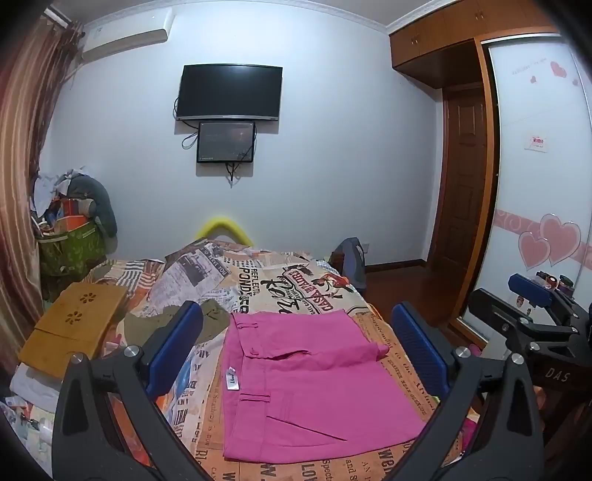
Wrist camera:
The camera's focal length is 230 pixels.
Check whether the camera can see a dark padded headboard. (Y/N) N.
